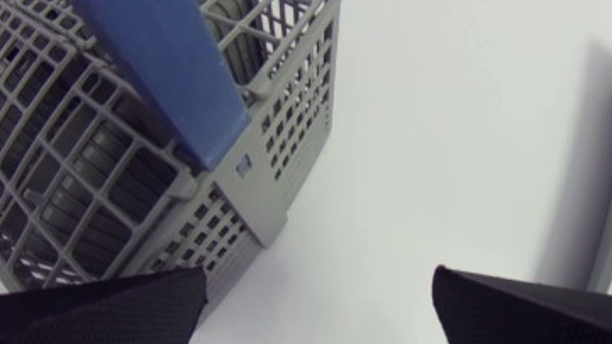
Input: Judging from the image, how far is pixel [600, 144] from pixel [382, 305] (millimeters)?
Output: approximately 199 mm
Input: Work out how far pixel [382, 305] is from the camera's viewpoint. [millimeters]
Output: approximately 193 mm
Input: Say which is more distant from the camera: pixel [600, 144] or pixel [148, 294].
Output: pixel [600, 144]
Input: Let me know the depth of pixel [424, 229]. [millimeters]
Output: approximately 208 mm
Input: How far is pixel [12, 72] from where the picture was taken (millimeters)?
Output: approximately 114 mm
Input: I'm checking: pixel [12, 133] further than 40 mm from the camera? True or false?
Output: true
